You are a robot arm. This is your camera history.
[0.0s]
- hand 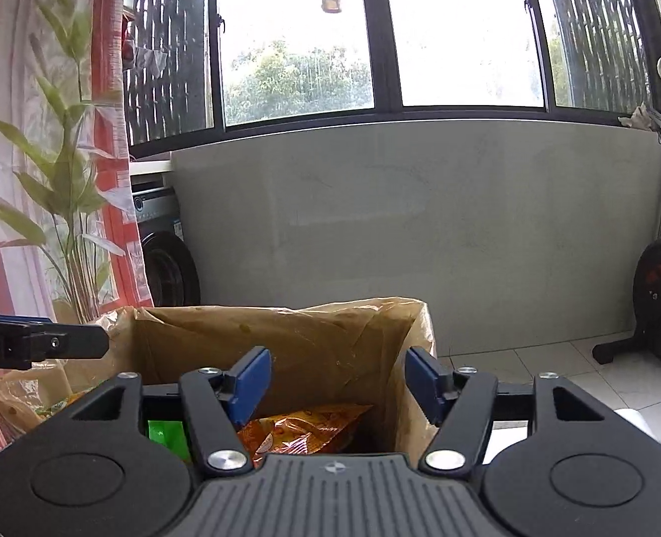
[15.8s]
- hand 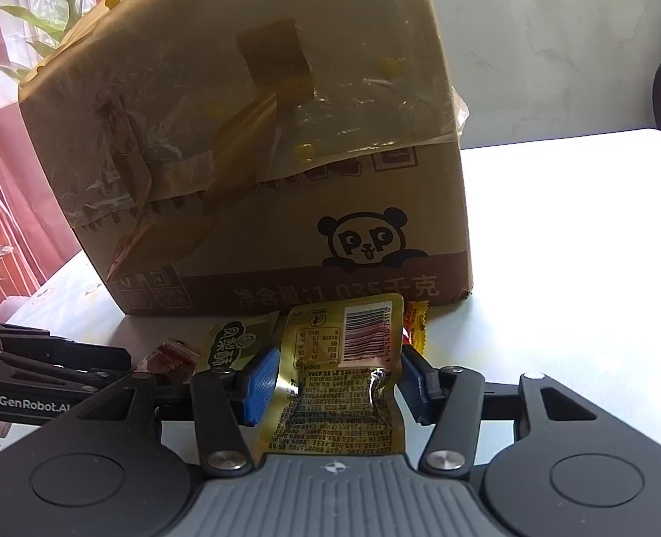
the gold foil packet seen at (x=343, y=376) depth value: 0.14 meters.
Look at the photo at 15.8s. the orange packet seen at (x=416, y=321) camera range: 0.19 meters.
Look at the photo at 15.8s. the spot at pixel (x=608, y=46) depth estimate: 1.03 meters.
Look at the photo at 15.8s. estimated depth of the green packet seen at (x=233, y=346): 0.20 meters.
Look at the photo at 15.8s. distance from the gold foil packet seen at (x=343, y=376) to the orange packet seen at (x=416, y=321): 0.07 meters.
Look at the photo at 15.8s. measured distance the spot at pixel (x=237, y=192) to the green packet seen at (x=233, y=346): 0.09 meters.
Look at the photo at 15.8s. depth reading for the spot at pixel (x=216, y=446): 0.06 meters.
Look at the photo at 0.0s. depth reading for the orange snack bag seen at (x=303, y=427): 0.26 meters.
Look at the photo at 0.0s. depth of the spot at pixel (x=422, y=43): 1.34 meters.
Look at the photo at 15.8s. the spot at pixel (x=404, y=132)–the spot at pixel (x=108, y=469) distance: 0.16 meters.
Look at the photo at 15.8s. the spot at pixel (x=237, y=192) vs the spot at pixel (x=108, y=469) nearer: The spot at pixel (x=108, y=469).
